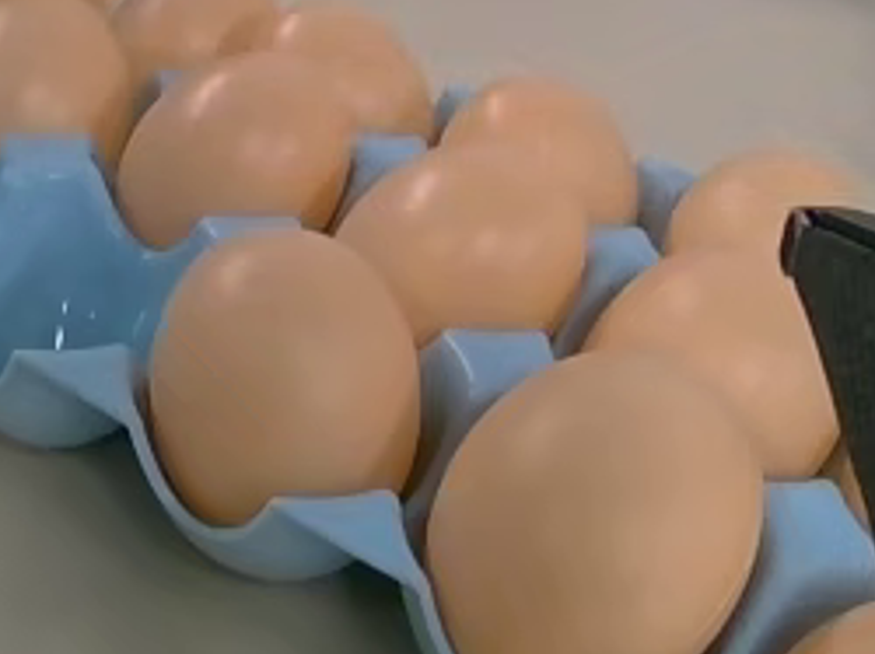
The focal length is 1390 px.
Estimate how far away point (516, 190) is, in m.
0.240
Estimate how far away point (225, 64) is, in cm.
26.7
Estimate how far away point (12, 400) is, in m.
0.215
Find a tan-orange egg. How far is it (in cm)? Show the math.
Pixel: (596, 519)
Endpoints: (429, 551), (761, 499)
Span in the image = sqrt((761 - 429)^2 + (551 - 499)^2) = 336 px
Actual span ≈ 4.5 cm
Distance = focal length * actual span / span in the image = 1390 * 4.5 / 336 = 18.6 cm
